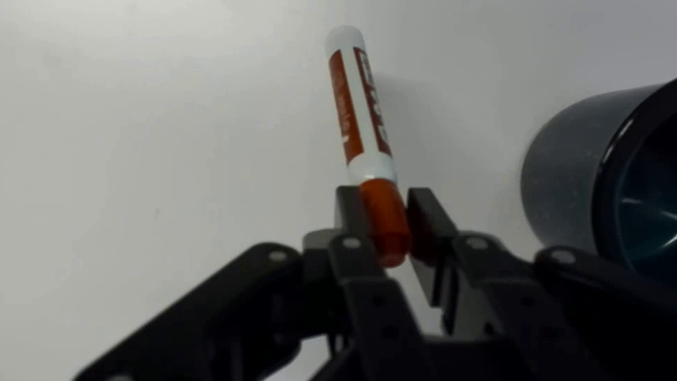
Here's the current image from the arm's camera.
- Measure the width of the marker near (358, 101) from the image. [mm]
= 15
- How far would I have to move to get from the marker near (358, 101) to the cup near (565, 170) in a straight line (mm)?
= 96
- Estimate depth: the marker near (358, 101). [mm]
= 198
